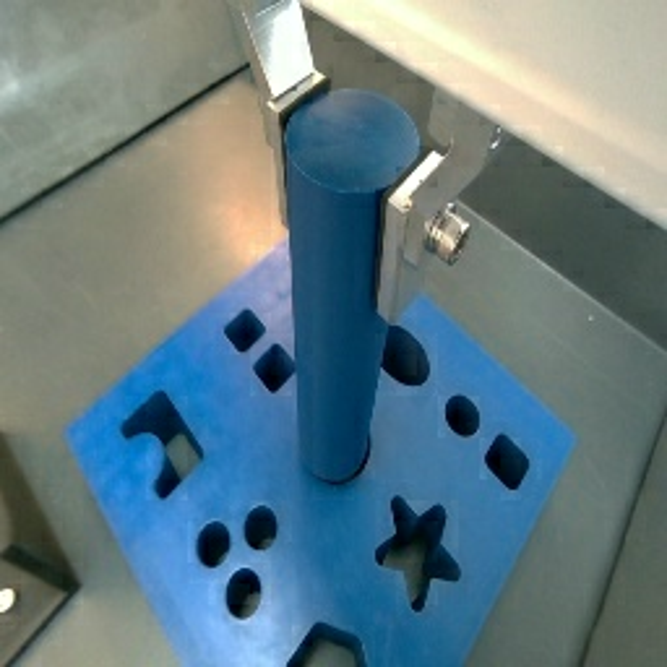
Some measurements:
Q: Quick one: depth of the point at x=522, y=313? Report lengths in centimeters.
A: 36.1
Q: Estimate, in the real 3D scene, the distance from the point at x=522, y=313 to the point at x=66, y=170. Report lengths in centimeters.
A: 46.8
Q: What's the distance to the point at x=115, y=647 from the camera position? Report lengths in centimeters.
A: 24.0
